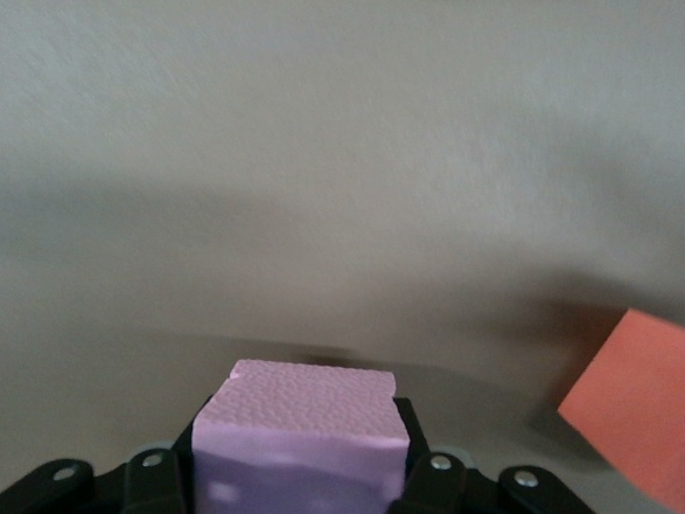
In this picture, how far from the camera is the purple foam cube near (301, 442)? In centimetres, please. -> Approximately 11.7 centimetres
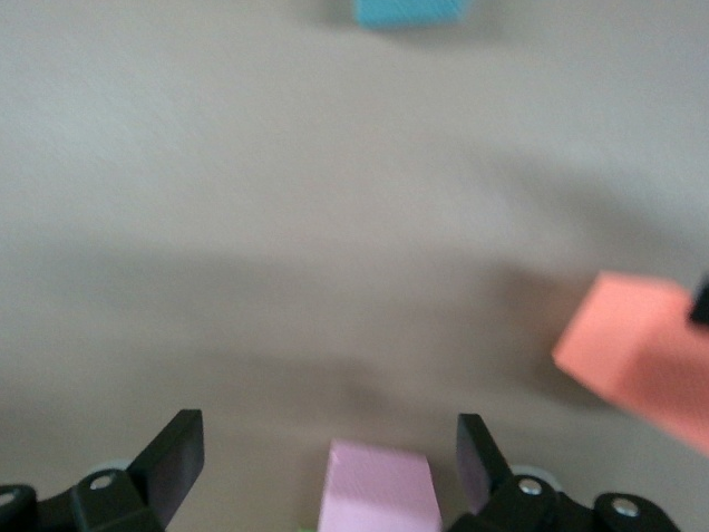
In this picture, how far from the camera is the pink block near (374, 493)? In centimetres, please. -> Approximately 21.9 centimetres
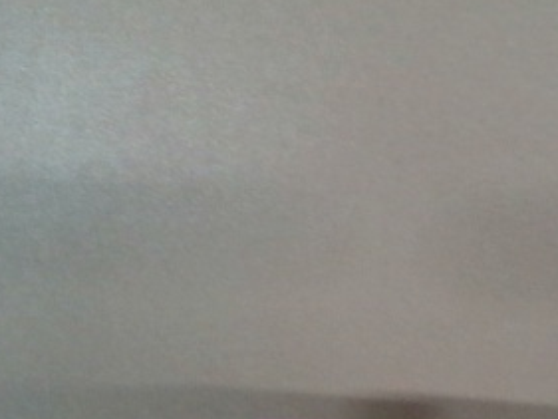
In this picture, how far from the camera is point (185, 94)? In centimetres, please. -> Approximately 22.1 centimetres
